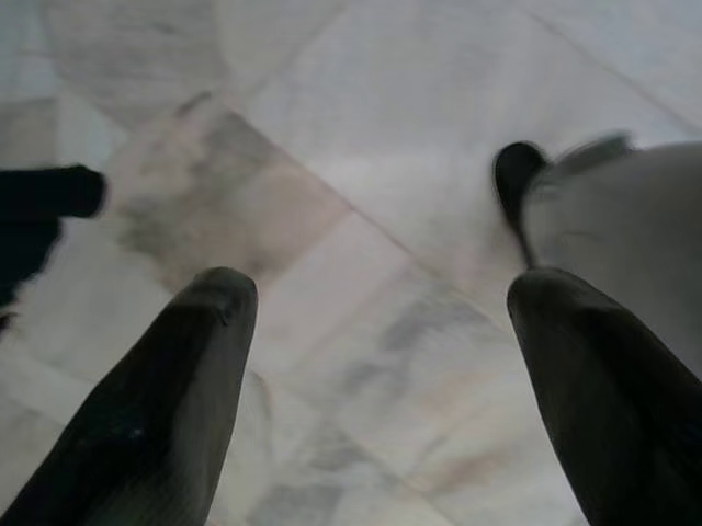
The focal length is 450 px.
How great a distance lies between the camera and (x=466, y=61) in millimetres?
566

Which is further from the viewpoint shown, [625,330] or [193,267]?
[193,267]

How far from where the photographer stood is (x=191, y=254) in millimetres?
713

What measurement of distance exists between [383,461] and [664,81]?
2.059 feet

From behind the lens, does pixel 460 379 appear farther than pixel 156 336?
Yes

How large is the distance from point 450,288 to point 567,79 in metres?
0.301

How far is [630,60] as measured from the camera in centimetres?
53.0

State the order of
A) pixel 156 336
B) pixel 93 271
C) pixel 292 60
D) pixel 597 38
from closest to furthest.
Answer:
pixel 156 336 → pixel 597 38 → pixel 292 60 → pixel 93 271

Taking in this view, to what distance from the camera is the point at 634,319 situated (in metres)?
0.071

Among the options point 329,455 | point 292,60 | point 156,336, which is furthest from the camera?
point 329,455

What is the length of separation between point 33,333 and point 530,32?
1030mm

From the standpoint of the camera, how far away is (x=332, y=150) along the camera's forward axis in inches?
24.38

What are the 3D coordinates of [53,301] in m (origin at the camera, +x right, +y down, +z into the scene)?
(-0.604, 0.074, 0.869)

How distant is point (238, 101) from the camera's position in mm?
644

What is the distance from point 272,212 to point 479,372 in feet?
1.226

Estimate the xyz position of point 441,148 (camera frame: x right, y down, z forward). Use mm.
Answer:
(111, -153, 585)

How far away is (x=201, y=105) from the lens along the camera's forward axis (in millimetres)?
664

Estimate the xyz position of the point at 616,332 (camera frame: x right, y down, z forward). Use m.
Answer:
(0.040, 0.011, 0.068)

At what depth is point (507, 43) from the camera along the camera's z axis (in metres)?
0.554

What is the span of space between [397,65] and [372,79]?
0.123ft

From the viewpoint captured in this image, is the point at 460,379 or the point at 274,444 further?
the point at 274,444

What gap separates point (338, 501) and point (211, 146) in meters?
0.587

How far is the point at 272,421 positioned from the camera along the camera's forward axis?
0.708 m
